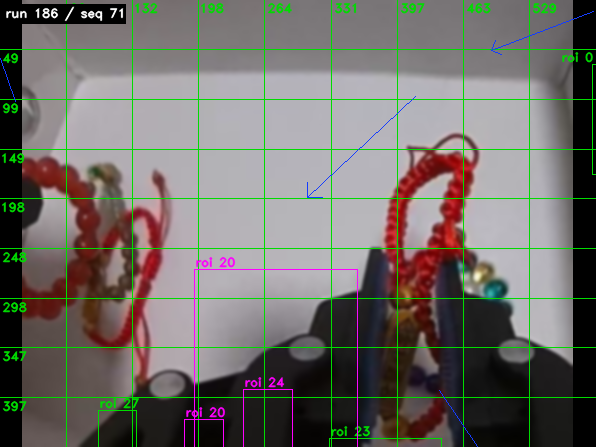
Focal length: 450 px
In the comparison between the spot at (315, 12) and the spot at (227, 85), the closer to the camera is the spot at (315, 12).
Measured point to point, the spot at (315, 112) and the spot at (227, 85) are 0.061 meters apart.
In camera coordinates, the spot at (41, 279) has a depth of 0.248 meters.
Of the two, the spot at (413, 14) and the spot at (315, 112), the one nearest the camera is the spot at (413, 14).
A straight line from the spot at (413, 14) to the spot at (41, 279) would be 0.263 meters long.
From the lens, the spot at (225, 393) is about 0.079 meters away.
